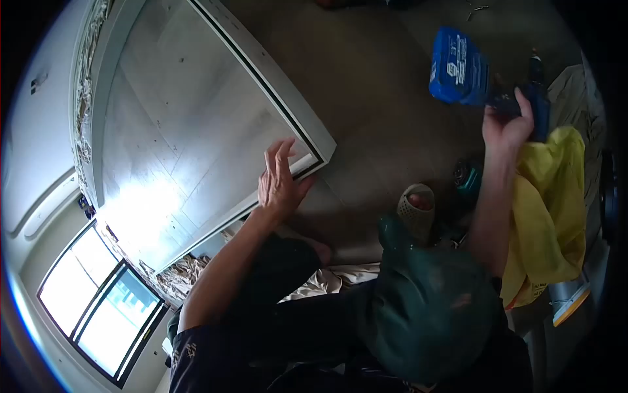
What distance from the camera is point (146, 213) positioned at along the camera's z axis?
91.9 cm

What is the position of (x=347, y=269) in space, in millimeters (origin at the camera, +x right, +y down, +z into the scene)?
(123, 236, 593)

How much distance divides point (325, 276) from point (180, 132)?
0.642 metres

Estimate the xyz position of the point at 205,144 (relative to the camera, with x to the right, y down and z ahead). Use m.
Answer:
(-0.298, -0.144, 0.511)

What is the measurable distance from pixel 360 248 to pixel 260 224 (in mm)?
350

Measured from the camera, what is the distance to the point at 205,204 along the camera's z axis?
65.8cm

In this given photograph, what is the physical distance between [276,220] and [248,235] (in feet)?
0.194

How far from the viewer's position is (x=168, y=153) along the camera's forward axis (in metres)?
0.571

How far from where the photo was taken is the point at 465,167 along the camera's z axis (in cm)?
31.2

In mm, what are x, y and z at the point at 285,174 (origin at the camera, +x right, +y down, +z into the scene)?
(-41, -35, 341)

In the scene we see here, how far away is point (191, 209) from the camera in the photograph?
2.304ft

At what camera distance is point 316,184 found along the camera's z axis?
492mm

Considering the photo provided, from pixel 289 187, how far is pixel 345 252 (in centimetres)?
32.3

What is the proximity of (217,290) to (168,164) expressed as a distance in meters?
0.565

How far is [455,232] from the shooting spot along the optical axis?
0.413m

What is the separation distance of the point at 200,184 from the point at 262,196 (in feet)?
1.224

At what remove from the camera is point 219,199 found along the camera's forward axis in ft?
2.039

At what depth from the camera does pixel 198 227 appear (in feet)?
2.433
